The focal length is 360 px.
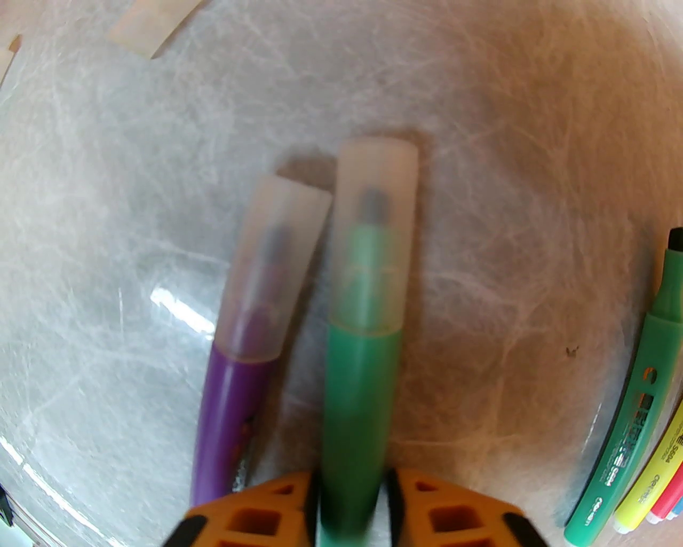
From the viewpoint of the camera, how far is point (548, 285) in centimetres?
7.9

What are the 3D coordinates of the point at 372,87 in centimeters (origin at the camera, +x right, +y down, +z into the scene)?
(0.6, -4.5, 7.0)

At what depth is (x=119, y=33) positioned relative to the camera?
0.064 metres

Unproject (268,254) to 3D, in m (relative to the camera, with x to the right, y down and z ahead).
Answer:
(-0.016, -0.008, 0.075)

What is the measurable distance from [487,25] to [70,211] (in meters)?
0.122

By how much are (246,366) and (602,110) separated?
114 millimetres

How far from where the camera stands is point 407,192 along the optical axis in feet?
0.229

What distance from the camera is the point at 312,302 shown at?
3.13 inches

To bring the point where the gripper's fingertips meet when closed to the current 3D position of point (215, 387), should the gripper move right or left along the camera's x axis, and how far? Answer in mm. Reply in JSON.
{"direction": "left", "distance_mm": 31}

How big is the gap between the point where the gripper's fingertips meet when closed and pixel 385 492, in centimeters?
1.3

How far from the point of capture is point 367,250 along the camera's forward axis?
0.224 feet

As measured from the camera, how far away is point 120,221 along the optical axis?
77mm

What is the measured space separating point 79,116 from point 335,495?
0.412 feet

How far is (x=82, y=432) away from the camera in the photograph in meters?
0.092

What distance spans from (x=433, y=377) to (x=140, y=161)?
0.090 metres

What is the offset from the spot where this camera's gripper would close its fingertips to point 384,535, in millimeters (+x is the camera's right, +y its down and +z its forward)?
(11, 31, 8)

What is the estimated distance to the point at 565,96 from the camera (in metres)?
0.068

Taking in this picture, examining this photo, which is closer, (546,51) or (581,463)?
(546,51)

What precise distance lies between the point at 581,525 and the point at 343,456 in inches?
3.98

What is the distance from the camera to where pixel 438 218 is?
76mm

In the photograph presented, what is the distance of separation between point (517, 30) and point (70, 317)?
14.9 cm

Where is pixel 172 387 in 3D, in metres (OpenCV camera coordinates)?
(-0.046, 0.025, 0.086)

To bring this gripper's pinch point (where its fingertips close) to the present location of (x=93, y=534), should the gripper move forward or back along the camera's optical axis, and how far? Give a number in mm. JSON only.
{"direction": "forward", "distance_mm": 20}
